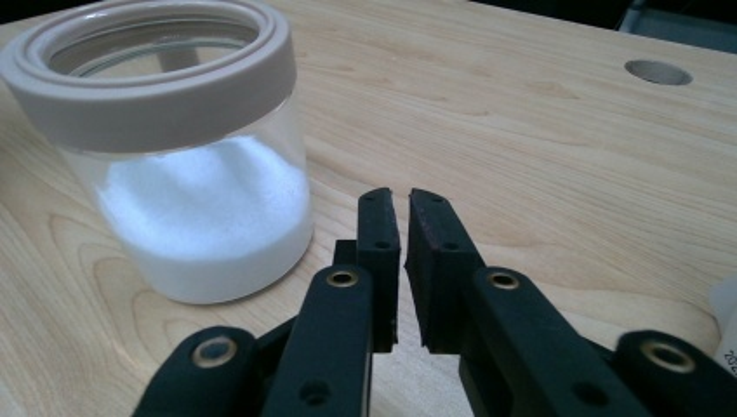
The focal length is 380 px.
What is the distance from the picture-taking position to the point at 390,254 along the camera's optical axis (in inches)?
3.05

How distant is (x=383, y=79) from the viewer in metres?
0.295

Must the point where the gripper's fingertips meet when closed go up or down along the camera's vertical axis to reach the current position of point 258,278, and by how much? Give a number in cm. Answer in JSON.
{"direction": "down", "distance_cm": 2.1}

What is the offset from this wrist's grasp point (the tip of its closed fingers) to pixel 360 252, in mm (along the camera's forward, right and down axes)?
(-34, -10, 3)

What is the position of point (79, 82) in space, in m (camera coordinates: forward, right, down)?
(0.089, -0.069, -0.030)

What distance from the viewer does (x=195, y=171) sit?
107 mm

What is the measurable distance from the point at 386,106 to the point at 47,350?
22.0cm

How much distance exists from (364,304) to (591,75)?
0.328 meters

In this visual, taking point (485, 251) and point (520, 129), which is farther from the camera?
point (520, 129)

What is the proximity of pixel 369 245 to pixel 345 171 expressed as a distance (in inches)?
5.44

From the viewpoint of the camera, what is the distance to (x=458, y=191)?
202 mm

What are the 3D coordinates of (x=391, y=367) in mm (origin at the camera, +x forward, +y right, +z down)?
(134, 9, 57)

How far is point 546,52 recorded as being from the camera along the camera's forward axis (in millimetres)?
337

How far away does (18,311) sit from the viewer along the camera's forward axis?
14.8cm

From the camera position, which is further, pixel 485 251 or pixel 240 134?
pixel 485 251

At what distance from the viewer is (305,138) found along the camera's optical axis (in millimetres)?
237

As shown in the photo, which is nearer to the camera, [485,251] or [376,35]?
[485,251]

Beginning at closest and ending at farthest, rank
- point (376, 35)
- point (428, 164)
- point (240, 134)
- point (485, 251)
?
point (240, 134)
point (485, 251)
point (428, 164)
point (376, 35)

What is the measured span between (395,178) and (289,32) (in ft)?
0.353

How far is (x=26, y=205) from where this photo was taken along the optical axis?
7.49 inches

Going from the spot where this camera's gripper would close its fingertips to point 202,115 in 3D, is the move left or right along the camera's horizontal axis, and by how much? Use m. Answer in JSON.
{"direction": "left", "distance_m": 0.051}

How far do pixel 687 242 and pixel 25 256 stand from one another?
12.00 inches

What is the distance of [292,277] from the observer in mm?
161

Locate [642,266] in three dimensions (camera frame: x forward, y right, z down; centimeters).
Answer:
(16.8, 12.3, 2.6)

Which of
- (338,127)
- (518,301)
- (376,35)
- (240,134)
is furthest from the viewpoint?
(376,35)

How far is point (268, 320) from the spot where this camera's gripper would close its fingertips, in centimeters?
6.9

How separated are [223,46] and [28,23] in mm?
389
